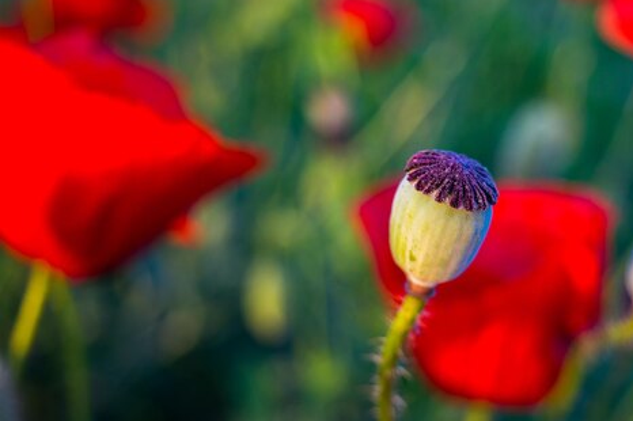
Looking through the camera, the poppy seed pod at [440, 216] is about 7.4 in away.
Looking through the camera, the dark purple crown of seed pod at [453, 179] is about 7.3 in away.
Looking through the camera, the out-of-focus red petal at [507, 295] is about 9.4 in away.
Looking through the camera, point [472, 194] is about 7.3 in away.
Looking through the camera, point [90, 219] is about 9.3 in away.
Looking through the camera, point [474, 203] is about 7.3 in away.
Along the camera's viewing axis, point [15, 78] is 9.0 in out.
